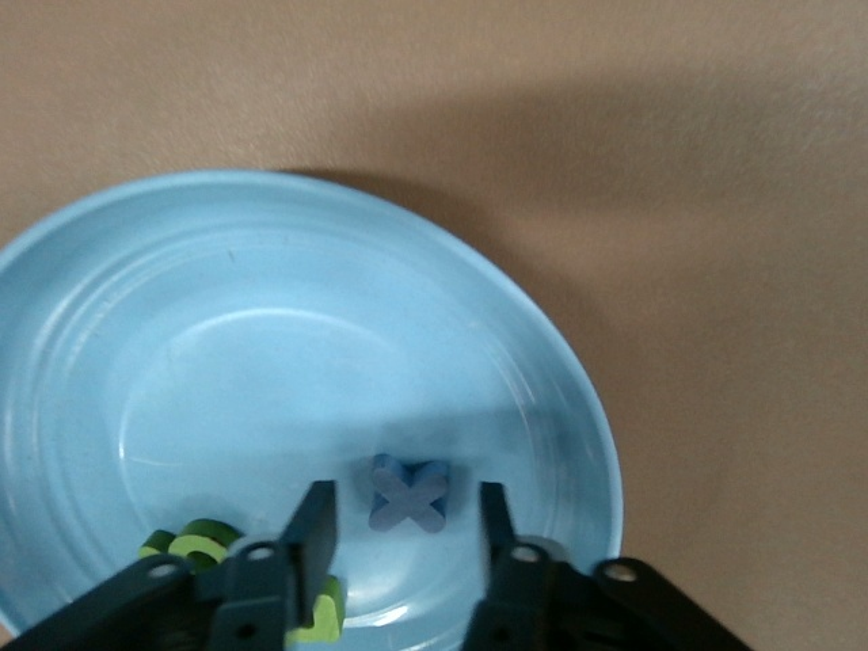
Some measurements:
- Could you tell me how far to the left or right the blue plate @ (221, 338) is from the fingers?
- Roughly 55 millimetres left for the blue plate @ (221, 338).
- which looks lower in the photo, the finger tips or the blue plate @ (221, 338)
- The finger tips are lower in the photo.
